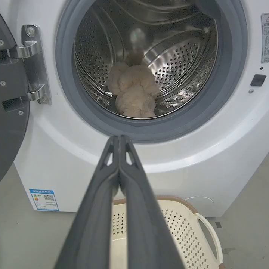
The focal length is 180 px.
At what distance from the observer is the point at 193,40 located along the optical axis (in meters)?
0.651

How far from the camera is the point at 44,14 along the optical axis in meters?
0.270

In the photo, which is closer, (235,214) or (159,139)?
(159,139)

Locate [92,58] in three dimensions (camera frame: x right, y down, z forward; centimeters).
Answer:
(-15.7, -28.1, 65.7)

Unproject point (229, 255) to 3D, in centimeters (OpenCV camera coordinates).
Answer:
(28.0, 35.8, 55.1)

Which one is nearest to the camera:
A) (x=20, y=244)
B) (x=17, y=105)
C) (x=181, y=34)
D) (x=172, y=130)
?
(x=17, y=105)

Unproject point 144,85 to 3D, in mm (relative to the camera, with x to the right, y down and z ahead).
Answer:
(29, -164, 608)

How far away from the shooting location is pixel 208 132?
0.421 metres

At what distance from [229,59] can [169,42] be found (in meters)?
0.375

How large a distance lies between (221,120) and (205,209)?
1.042 feet

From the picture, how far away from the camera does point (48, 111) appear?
37.2cm

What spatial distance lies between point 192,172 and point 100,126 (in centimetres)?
25.5

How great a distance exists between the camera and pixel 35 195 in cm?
51.3

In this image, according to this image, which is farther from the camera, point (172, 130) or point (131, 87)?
point (131, 87)

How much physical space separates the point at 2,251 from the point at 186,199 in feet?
1.773

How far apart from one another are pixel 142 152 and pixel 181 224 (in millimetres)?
253

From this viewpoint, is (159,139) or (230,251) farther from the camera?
(230,251)

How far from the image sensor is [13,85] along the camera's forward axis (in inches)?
10.54

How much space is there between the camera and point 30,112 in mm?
352

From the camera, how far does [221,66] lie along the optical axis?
0.360m

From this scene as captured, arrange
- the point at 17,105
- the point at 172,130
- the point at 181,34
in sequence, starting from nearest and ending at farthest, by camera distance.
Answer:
the point at 17,105 → the point at 172,130 → the point at 181,34

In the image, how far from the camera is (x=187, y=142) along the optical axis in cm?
43.7

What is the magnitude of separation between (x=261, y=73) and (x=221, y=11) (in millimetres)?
140
